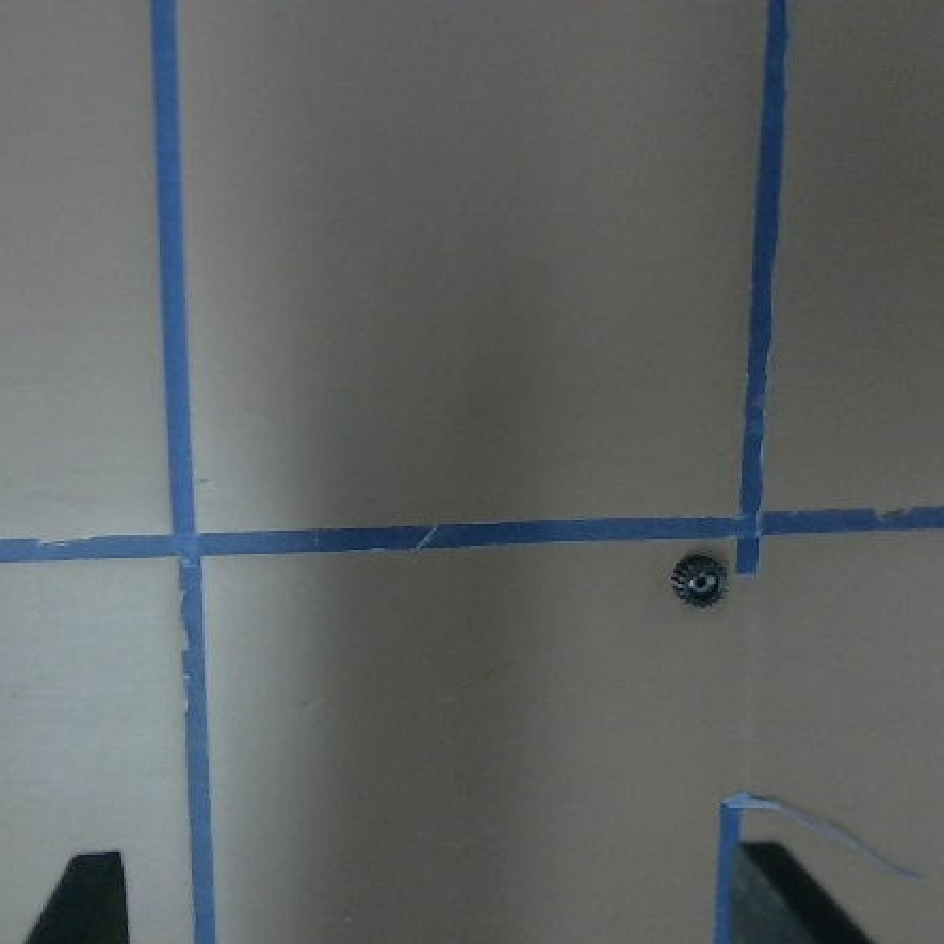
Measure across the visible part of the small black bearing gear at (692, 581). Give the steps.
Real size ≈ 2.2 cm
Edge pixels: (672, 581), (725, 581)
Size in the image = 725 − 672 = 53 px
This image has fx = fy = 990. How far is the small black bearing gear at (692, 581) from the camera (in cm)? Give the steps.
Distance from the camera = focal length × real size / size in the image = 990 × 2.2 / 53 = 41.1 cm
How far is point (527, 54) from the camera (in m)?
0.395
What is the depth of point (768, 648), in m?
0.438
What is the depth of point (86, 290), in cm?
40.8
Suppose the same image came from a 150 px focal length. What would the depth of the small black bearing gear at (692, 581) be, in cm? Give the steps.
Distance from the camera = focal length × real size / size in the image = 150 × 2.2 / 53 = 6.2 cm
